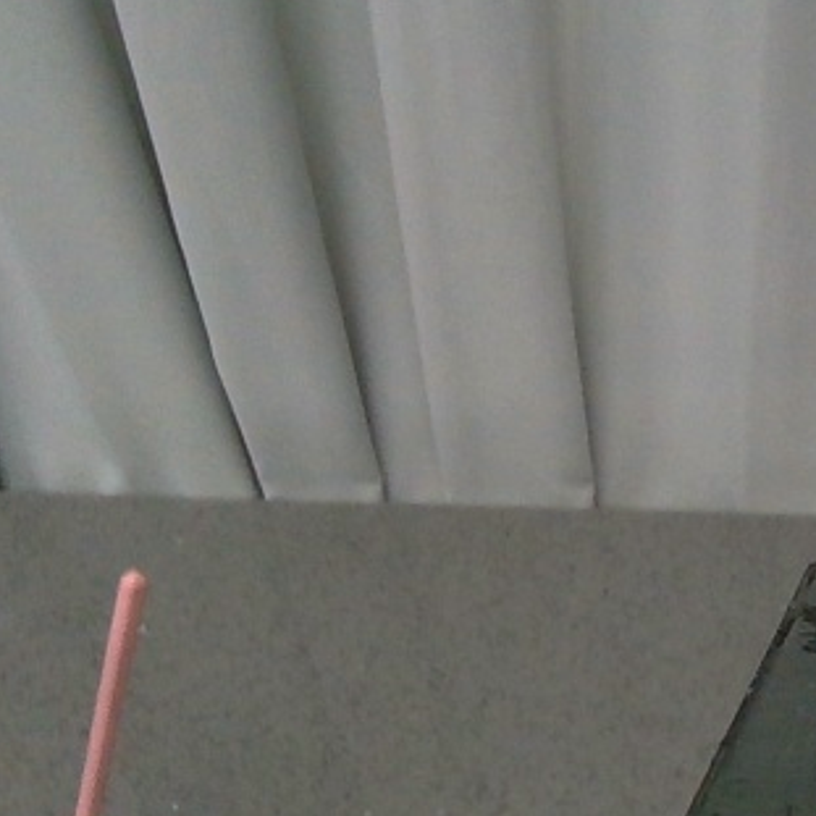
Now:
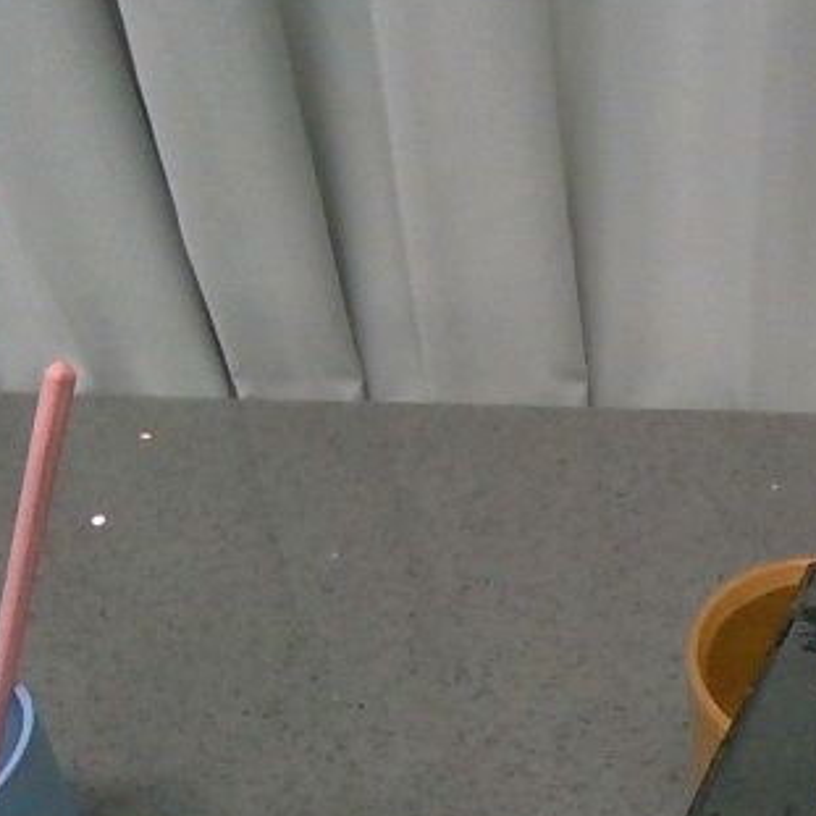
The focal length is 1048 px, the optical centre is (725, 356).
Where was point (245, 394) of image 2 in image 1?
[271, 496]
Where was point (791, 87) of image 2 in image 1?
[783, 232]
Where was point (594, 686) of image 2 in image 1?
[604, 803]
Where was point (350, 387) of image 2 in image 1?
[370, 488]
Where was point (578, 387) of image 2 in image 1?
[585, 488]
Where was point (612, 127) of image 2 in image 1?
[617, 258]
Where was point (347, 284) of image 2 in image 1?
[368, 396]
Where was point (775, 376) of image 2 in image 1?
[770, 481]
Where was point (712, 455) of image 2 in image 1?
[711, 560]
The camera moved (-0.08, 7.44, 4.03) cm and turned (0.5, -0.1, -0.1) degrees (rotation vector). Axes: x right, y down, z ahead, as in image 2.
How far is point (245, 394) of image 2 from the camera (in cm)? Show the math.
Same point in image 1: (271, 496)
Lens distortion: small
With the camera's turn undone = (271, 496) rotated by (-0.5, 0.1, 0.1) degrees = (272, 504)
Parallax in y = 504 - 394 = 110 px
Pixels from centre = 504 - 356 = 148 px
Depth = (focal length * move down - pixels from centre * move ahead) / parallax = (1048 * 7.44 - 148 * 4.03) / 110 = (7797.12 - 596.44) / 110 = 7200.68 / 110 = 65.5 cm
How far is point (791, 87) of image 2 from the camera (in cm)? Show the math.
Same point in image 1: (783, 232)
Lens distortion: small
With the camera's turn undone = (783, 232) rotated by (-0.5, 0.1, 0.1) degrees = (785, 241)
Parallax in y = 241 - 87 = 154 px
Pixels from centre = 241 - 356 = -115 px
Depth = (focal length * move down - pixels from centre * move ahead) / parallax = (1048 * 7.44 - (-115) * 4.03) / 154 = (7797.12 - (-463.45)) / 154 = 8260.57 / 154 = 53.6 cm
